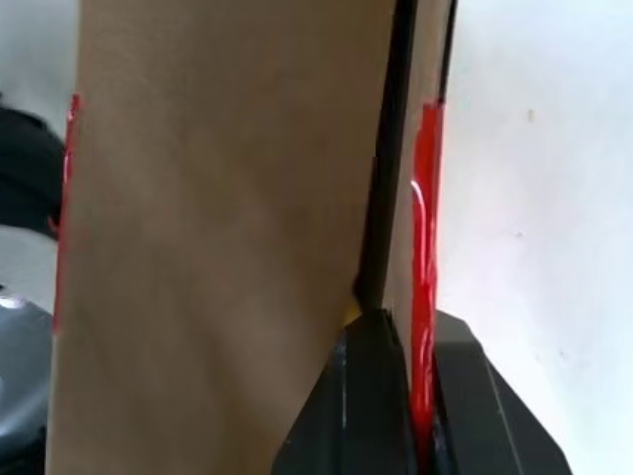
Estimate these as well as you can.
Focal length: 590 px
1. From this vantage point, how far off is pixel (380,119)? Answer in millimetres. Answer in a sentence.
It's roughly 106 millimeters from the lens.
2. Can you tell me which is farther away, pixel (77,330) or pixel (281,463)? Answer in a sentence.
The more distant is pixel (77,330).
3. Checking: how far is pixel (299,201) from my camera right now? Answer in millimetres. Tell me briefly.
Looks like 103 millimeters.
4. Determine the distance from pixel (225,471) to pixel (380,119). Answer in millimetres. Tell me briefly.
Around 68 millimeters, point to point.
5. What's the camera depth reading for pixel (145,88)? Answer in millimetres. Tell me briefly.
Around 102 millimeters.
6. Which lies at a shorter distance from the camera: pixel (225,471) or pixel (580,324)? Answer in a sentence.
Pixel (225,471) is the nearer one.
7. Give the 3D distance separating pixel (299,201) and pixel (580,324). Answer in millimetres. Tell me briefly.
~128 millimeters
